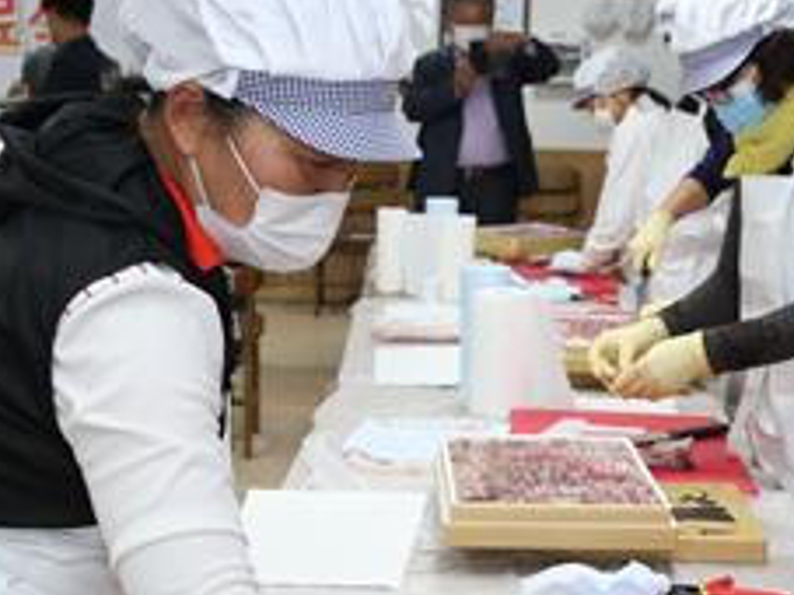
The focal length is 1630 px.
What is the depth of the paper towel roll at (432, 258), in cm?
410.9
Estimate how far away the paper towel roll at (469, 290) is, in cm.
293.0
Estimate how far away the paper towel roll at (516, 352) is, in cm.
277.9
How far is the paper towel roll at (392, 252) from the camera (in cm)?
424.2
